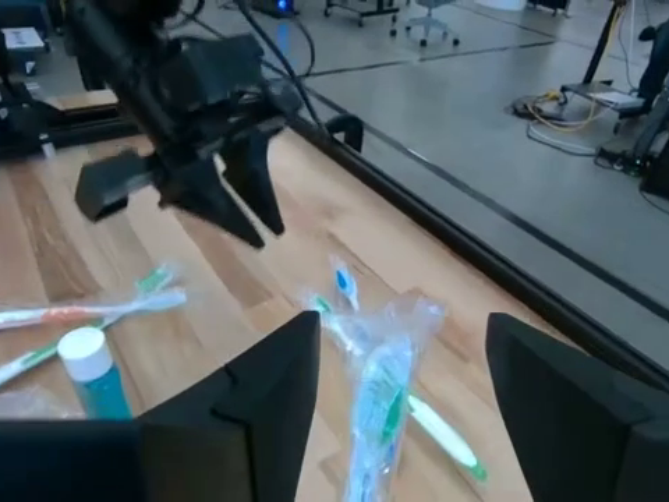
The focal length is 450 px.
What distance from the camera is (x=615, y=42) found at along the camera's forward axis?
3.38 metres

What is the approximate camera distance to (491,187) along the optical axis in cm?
232.4

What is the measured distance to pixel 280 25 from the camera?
439.9cm

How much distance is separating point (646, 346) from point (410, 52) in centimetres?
334.4

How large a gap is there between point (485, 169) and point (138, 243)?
2.31 meters

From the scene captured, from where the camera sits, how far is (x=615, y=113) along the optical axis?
321.1 centimetres

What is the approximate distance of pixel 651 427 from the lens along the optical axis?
0.05 m

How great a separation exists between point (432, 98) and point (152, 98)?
320.6 centimetres

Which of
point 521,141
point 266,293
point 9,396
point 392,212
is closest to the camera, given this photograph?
point 9,396

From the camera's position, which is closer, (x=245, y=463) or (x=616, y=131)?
(x=245, y=463)

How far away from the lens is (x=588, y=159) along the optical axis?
2.64 meters

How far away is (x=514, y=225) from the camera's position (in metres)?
1.99

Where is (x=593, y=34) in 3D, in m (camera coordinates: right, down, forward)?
(2.967, -2.489, 4.990)

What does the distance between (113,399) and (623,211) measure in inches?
98.89

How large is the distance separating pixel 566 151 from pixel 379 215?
2.67 metres

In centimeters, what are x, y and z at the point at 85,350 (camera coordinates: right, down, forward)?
(-13.3, 5.3, 24.9)

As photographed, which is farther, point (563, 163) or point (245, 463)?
point (563, 163)

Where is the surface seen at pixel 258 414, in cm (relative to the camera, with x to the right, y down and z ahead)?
(-1.1, 2.3, 6.4)

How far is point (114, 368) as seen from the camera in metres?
0.27

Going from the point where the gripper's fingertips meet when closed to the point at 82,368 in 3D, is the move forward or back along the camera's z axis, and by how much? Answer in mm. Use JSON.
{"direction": "forward", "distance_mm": 141}

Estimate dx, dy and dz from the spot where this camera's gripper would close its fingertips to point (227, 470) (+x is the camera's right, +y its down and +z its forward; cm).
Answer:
(-3.0, 0.7, -5.4)

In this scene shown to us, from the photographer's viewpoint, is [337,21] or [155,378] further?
[337,21]

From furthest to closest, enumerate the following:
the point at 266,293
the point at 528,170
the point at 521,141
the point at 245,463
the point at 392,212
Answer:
1. the point at 521,141
2. the point at 528,170
3. the point at 392,212
4. the point at 266,293
5. the point at 245,463

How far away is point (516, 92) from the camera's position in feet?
11.35

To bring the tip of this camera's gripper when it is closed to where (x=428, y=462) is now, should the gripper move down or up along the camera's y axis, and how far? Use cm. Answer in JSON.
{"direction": "down", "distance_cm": 12.3}

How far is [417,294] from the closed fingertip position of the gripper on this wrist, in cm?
32.3

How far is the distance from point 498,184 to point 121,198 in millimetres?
2304
